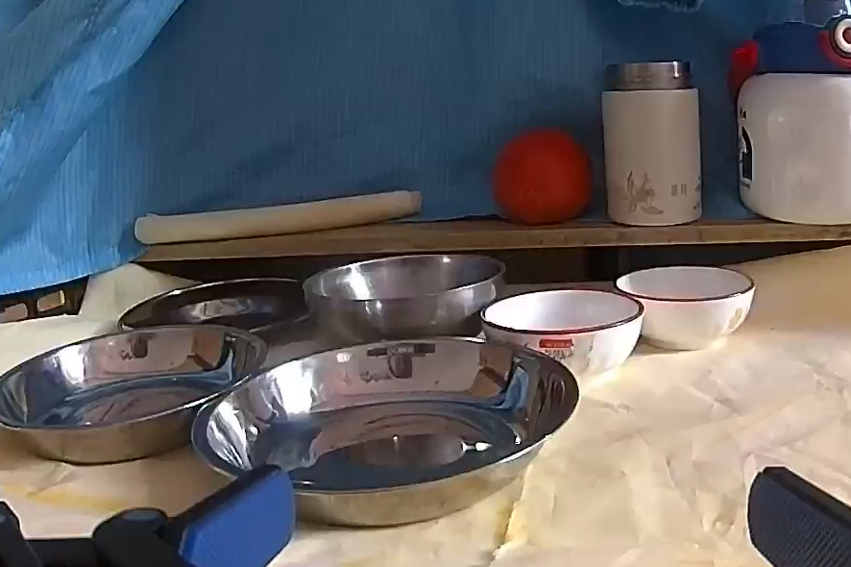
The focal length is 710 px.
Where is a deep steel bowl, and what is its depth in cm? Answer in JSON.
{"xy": [392, 432], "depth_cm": 31.2}
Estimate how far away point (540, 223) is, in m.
0.488
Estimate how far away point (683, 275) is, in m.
0.470
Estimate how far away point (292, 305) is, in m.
0.513
